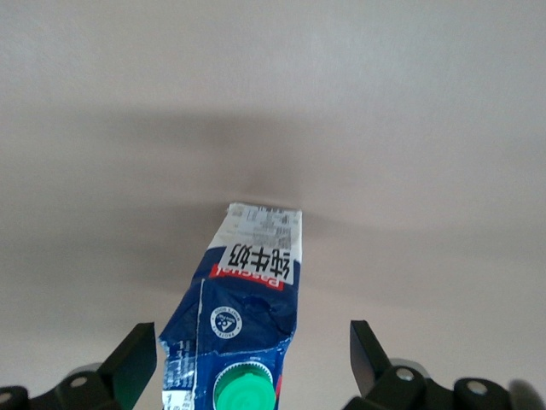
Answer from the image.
Question: Quick one: lateral offset from the jaws to the green cap seen at (x=243, y=388)?
Answer: 0.5 cm left

Question: camera to the green cap seen at (x=243, y=388) distance pls
Answer: approximately 16.2 cm

Question: As seen by the hand camera, should the hand move up or down to line up on the green cap seen at (x=243, y=388)?
Answer: down

